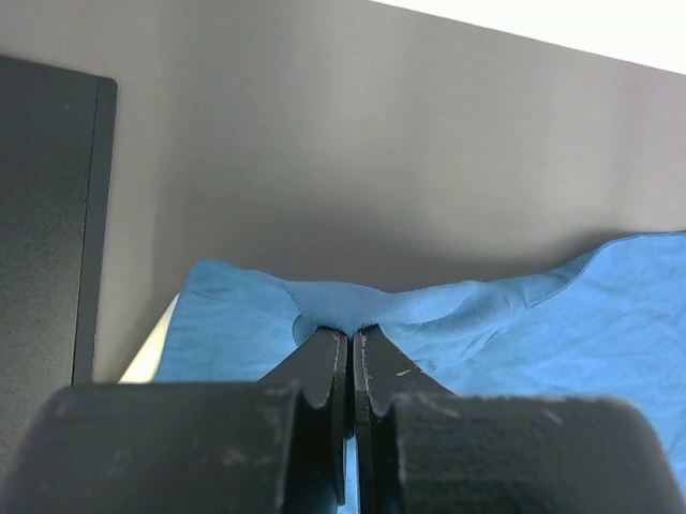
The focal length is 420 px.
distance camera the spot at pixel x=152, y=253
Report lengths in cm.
24.8
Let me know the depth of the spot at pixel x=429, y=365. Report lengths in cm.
29.7
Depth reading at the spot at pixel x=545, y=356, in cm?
32.3
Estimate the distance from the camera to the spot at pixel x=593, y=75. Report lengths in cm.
31.1
